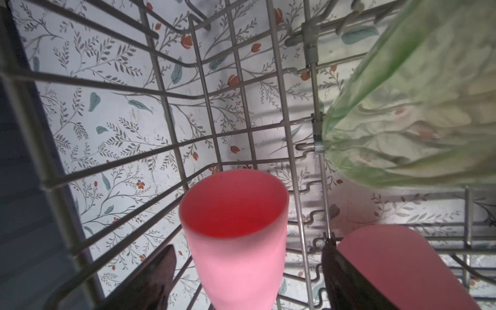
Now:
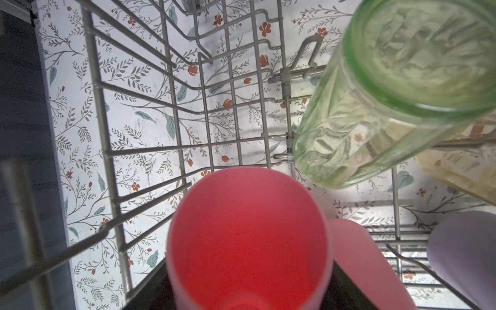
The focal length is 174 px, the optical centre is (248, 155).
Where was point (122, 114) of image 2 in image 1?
[114, 105]
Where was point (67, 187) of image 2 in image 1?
[74, 187]
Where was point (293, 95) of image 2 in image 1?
[320, 61]
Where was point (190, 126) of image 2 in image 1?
[190, 113]
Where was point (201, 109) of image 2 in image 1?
[201, 92]
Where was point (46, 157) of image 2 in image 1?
[53, 156]
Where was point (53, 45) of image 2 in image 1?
[29, 30]
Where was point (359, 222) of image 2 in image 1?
[406, 219]
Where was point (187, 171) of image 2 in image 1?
[192, 166]
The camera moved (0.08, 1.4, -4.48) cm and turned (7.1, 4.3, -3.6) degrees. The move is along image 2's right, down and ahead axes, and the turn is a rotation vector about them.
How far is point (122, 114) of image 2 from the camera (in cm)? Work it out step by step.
Same point in image 1: (114, 105)
Lens distortion: small
Corrected for the turn = (114, 105) rotated by (-7.1, -4.3, 3.6) degrees = (100, 116)
Shift in x = 100 - 122 = -22 px
Pixels from centre = 100 - 248 = -148 px
Depth = (focal length * move right - pixels from centre * move ahead) / shift = (174 * 0.08 - (-148) * (-4.48)) / (-22) = (13.92 - 663.04) / (-22) = -649.12 / (-22) = 29.5 cm
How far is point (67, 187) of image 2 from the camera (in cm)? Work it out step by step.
Same point in image 1: (74, 187)
Lens distortion: small
Corrected for the turn = (74, 187) rotated by (-7.1, -4.3, 3.6) degrees = (37, 201)
Shift in x = 37 - 67 = -30 px
Pixels from centre = 37 - 248 = -211 px
Depth = (focal length * move right - pixels from centre * move ahead) / shift = (174 * 0.08 - (-211) * (-4.48)) / (-30) = (13.92 - 945.28) / (-30) = -931.36 / (-30) = 31.0 cm
